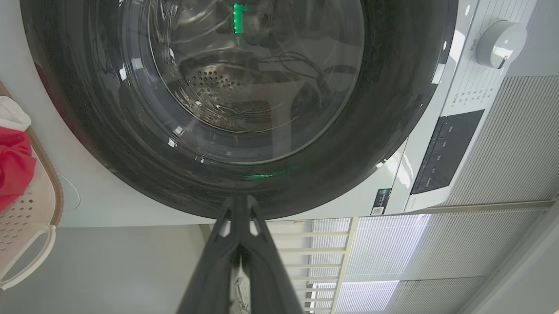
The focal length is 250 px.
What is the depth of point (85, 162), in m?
0.434
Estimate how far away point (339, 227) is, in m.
1.805
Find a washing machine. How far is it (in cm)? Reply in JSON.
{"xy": [285, 91], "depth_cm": 36.9}
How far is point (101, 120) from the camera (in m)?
0.343
